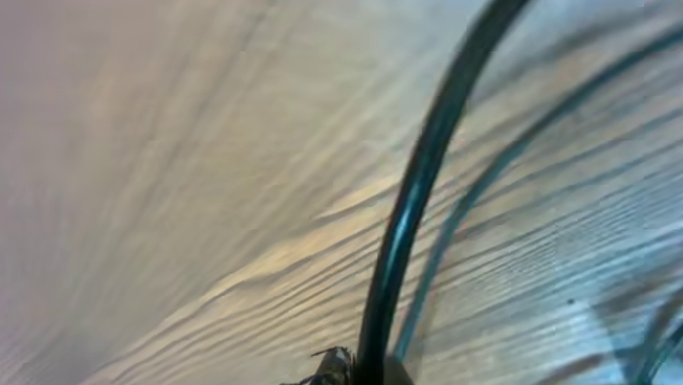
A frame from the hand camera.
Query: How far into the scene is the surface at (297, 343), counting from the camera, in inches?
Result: The surface at (297, 343) sits about 9.6 in away.
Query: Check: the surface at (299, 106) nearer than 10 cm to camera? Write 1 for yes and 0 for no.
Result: 0
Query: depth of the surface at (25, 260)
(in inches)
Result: It's about 13.5 in away.
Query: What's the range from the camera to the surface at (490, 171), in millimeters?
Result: It's 170 mm away.
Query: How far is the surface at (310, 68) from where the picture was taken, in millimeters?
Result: Roughly 192 mm from the viewpoint.
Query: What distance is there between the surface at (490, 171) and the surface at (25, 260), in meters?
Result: About 0.340 m apart.
